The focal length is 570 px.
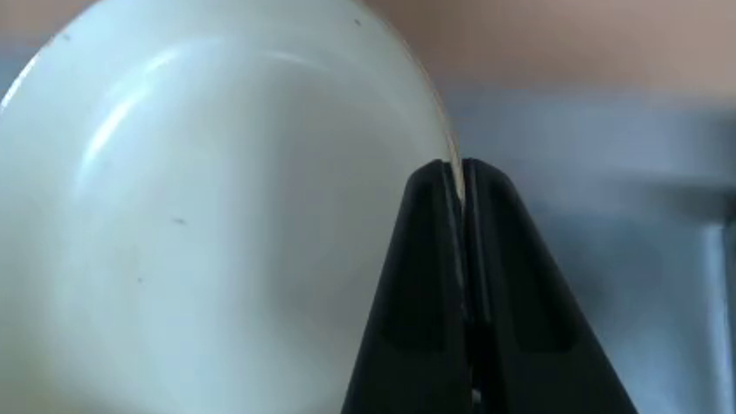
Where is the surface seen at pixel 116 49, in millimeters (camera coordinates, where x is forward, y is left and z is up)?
(168, 72, 45)

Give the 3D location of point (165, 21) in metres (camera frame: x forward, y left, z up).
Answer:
(0.165, 0.057, 0.053)

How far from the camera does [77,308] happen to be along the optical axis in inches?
6.79

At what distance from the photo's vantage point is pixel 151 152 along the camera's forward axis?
6.98 inches

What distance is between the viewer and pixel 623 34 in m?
0.186

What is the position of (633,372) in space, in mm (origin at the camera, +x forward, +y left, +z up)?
(840, -406, -254)

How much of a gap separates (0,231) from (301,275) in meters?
0.084

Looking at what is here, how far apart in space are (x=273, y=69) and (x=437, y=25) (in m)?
0.076

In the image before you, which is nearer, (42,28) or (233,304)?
(233,304)

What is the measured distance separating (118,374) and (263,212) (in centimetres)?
6.1

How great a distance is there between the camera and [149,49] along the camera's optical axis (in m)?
0.170

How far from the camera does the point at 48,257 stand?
0.173 meters

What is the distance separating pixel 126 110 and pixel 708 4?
0.621 feet

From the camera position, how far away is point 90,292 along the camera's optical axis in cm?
17.4

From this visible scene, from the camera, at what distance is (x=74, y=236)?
176 mm

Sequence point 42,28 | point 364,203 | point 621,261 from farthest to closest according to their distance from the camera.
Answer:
point 621,261, point 42,28, point 364,203

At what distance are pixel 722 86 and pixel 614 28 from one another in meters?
0.040

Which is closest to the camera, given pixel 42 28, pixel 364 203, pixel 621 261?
pixel 364 203

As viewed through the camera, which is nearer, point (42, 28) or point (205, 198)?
point (205, 198)

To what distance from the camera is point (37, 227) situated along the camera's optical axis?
172 mm

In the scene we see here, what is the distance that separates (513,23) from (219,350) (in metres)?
0.147

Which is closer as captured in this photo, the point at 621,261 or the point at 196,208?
the point at 196,208

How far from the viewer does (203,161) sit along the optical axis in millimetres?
175
